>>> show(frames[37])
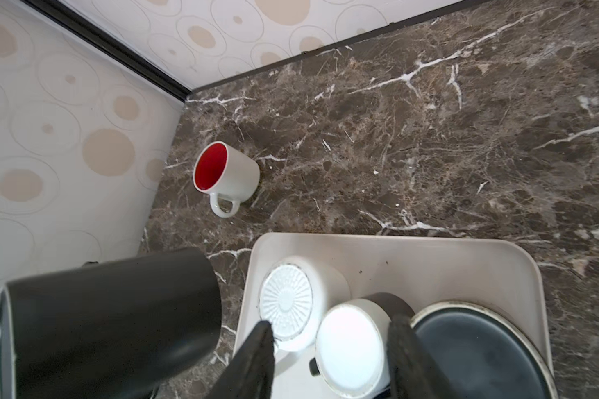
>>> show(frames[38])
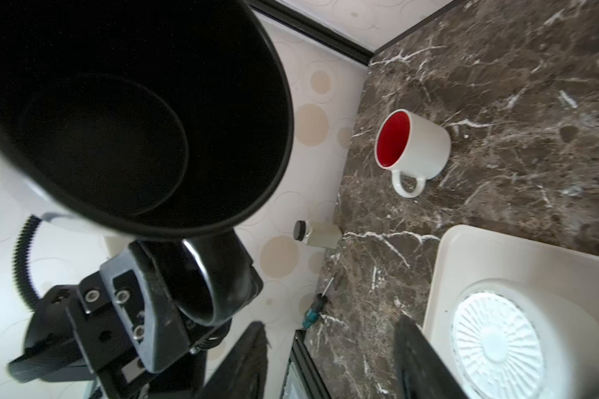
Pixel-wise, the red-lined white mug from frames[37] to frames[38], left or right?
right
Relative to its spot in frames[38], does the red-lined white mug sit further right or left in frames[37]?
left
